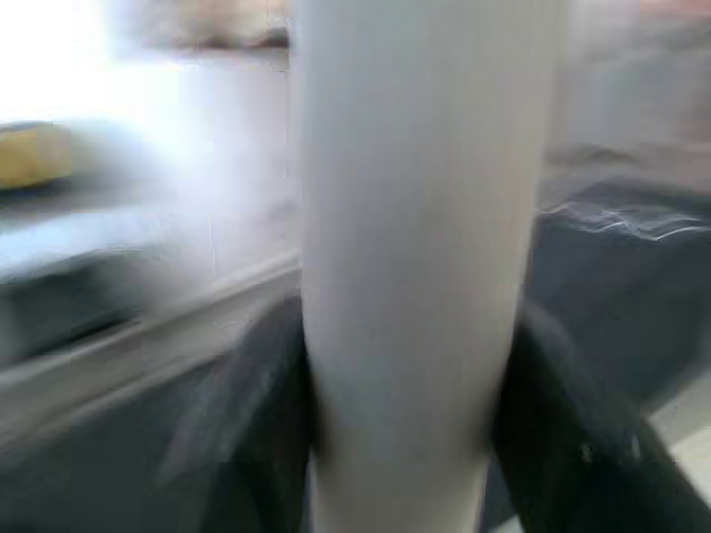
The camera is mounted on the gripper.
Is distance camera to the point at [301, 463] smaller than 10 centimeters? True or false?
True.
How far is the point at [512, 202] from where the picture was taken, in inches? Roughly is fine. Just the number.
2
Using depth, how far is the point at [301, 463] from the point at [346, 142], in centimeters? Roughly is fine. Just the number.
5
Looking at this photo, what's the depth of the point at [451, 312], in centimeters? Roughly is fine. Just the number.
6
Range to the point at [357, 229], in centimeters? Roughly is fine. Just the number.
6
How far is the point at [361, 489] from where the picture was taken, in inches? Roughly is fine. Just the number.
3
